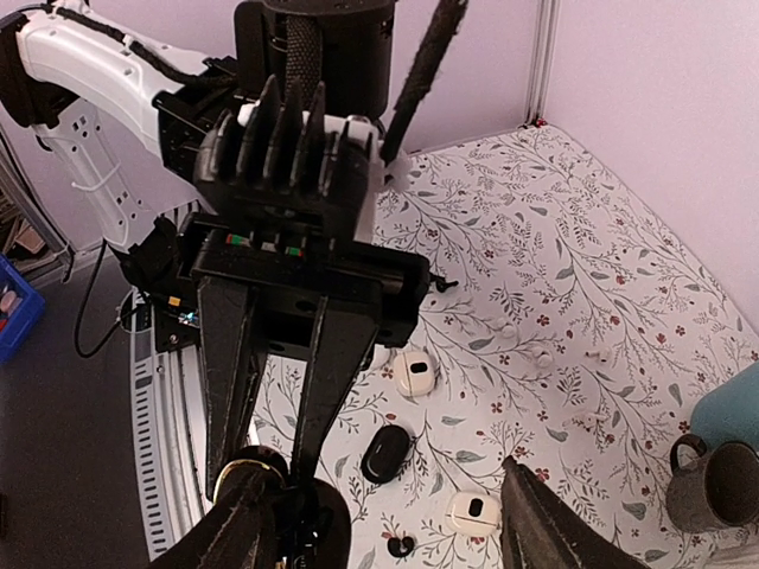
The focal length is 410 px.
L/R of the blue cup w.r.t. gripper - Right.
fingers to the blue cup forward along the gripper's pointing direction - 166 millimetres.
